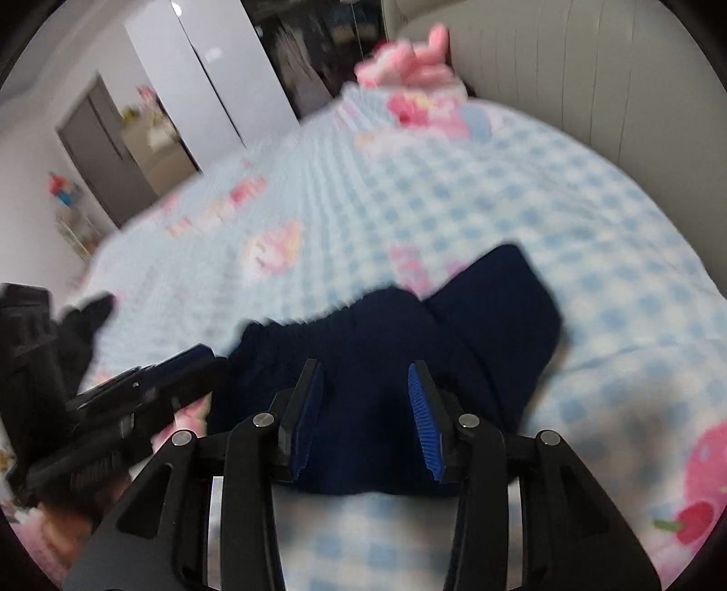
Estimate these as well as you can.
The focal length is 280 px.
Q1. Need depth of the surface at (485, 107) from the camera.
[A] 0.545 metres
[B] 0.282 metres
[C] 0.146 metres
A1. [B] 0.282 metres

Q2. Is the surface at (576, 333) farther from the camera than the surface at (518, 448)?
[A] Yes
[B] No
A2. [A] Yes

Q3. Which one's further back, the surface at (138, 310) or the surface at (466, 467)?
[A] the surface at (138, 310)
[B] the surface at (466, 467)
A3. [A] the surface at (138, 310)

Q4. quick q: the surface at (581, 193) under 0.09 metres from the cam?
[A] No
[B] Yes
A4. [A] No

